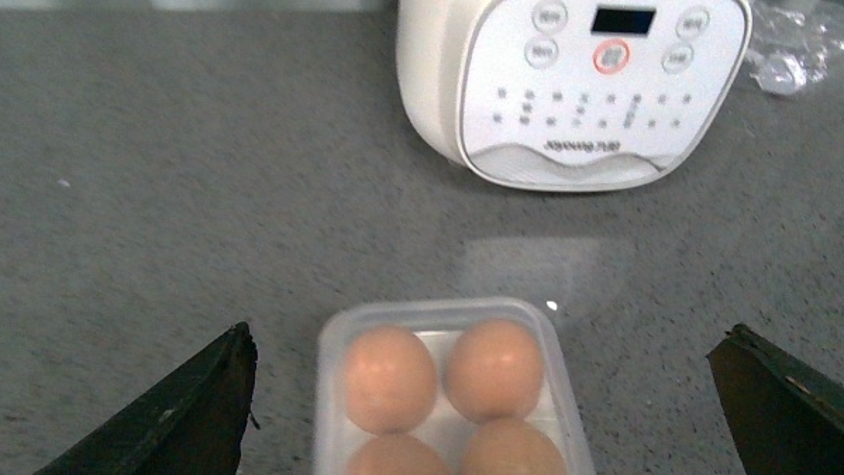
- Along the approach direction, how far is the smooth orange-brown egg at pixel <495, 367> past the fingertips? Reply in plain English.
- Moving straight along its axis, the tool tip reaches the level of the smooth orange-brown egg at pixel <495, 367> after 8.7 cm.
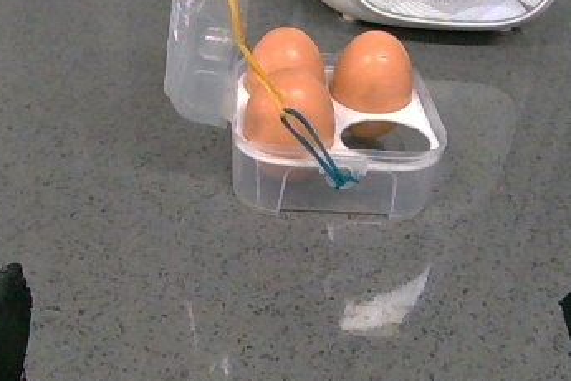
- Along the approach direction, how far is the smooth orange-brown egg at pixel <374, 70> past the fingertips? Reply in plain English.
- Moving straight along its axis, the tool tip reaches the level of the smooth orange-brown egg at pixel <374, 70> after 22.6 cm.
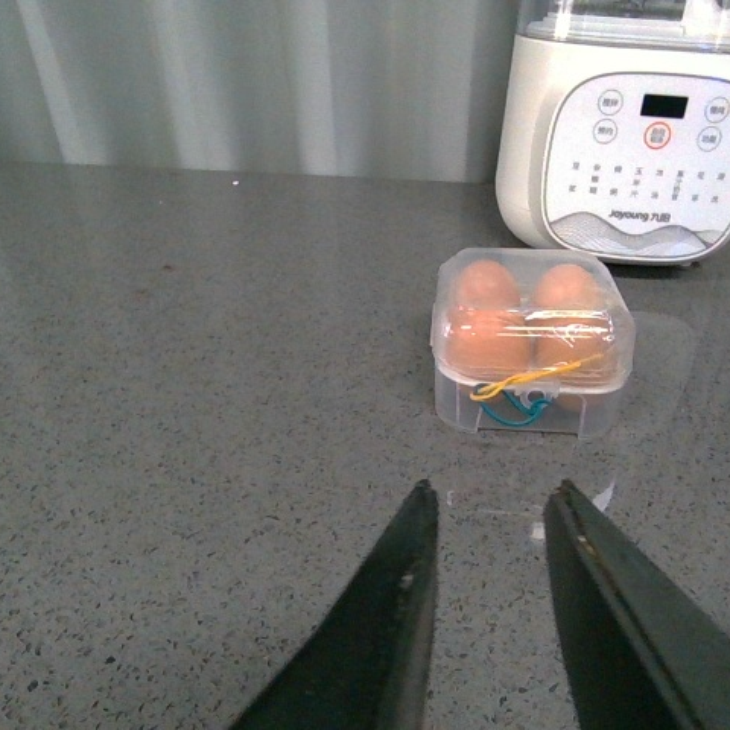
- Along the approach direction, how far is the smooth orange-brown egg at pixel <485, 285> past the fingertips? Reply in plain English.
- Moving straight along its axis, the tool tip reaches the level of the smooth orange-brown egg at pixel <485, 285> after 23.2 cm.
